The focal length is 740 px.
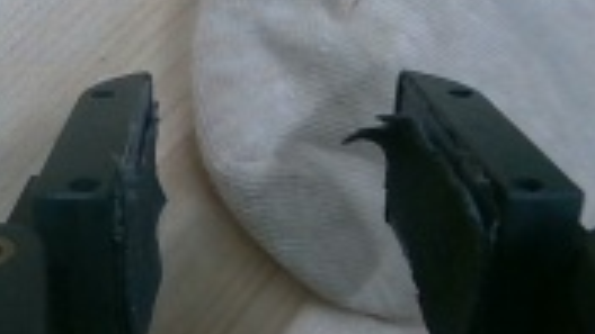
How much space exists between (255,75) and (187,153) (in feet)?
0.058

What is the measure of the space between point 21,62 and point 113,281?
56 mm

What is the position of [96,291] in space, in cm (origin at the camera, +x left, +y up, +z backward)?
(2.1, -1.3, -7.4)

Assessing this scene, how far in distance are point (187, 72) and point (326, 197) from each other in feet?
0.103

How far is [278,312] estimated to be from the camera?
0.390ft

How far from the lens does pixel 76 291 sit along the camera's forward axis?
0.074 m

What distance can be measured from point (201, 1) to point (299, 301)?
0.053m

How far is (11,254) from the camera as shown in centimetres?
6.9

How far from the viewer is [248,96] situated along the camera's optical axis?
0.405 ft

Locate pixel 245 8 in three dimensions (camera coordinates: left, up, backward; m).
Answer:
(0.009, 0.028, -0.126)

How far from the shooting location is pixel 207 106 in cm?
12.1

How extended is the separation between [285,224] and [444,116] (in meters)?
0.037

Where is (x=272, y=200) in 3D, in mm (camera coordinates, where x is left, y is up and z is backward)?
(4, -5, -120)

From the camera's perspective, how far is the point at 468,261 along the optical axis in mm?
80

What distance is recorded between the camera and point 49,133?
11.3 cm

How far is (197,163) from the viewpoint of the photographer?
120mm

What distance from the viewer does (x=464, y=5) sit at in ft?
0.458
